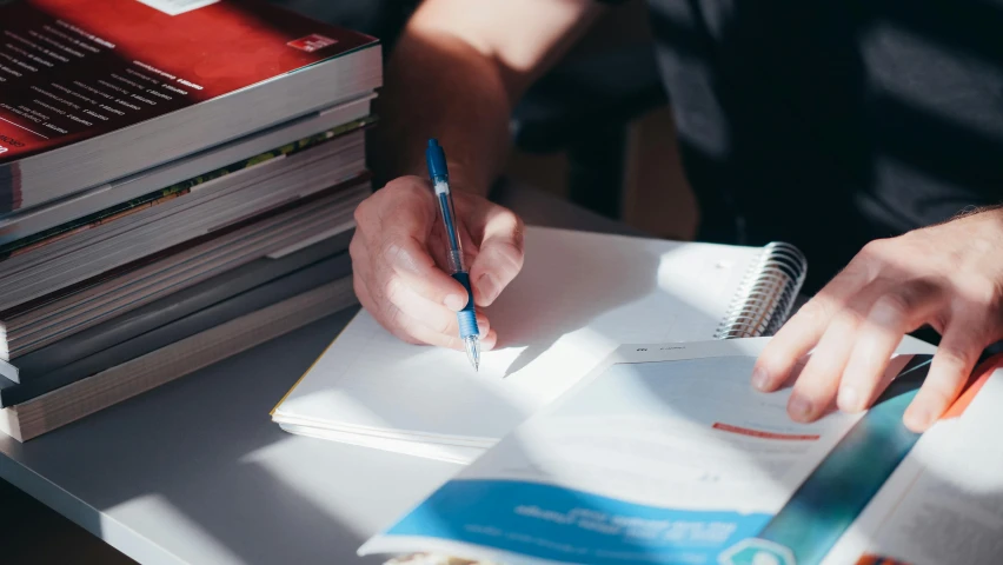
How far is the blue pen at 456,250 from me, looking through this camera? [millimetres] Number only.
905

Give an estimate of the distance between the blue pen at 456,250 and the metal spiral coil at 765,293. [millimetres] Number only.
182

I want to know how far the metal spiral coil is from the camera. [millimetres] Number only.
916

